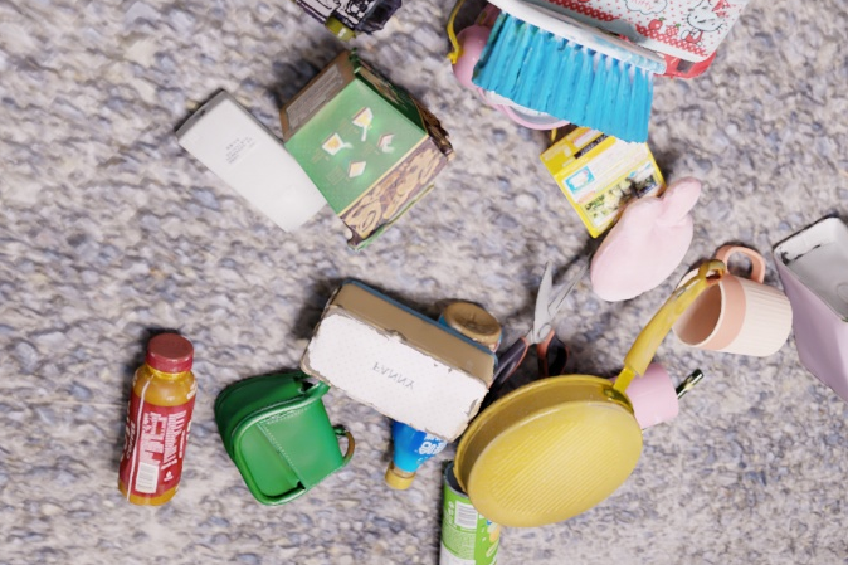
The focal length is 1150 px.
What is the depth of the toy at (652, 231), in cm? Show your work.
Opposite edges: (694, 178), (606, 300)
Physical span across the view ≈ 14.6 cm
Span in the image = √((694 - 606)² + (300 - 178)²) = 150 px
Depth = focal length × physical span / span in the image = 1150 × 14.6 / 150 = 111.9 cm
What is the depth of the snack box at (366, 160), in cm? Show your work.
Opposite edges: (305, 84), (415, 202)
Physical span across the view ≈ 13.1 cm
Span in the image = √((415 - 305)² + (202 - 84)²) = 161 px
Depth = focal length × physical span / span in the image = 1150 × 13.1 / 161 = 93.6 cm
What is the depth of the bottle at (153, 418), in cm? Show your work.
Opposite edges: (173, 331), (144, 504)
Physical span across the view ≈ 16.2 cm
Span in the image = √((173 - 144)² + (504 - 331)²) = 175 px
Depth = focal length × physical span / span in the image = 1150 × 16.2 / 175 = 106.5 cm
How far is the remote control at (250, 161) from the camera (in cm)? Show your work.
Opposite edges: (194, 111), (313, 218)
Physical span across the view ≈ 13.3 cm
Span in the image = √((313 - 194)² + (218 - 111)²) = 160 px
Depth = focal length × physical span / span in the image = 1150 × 13.3 / 160 = 95.6 cm
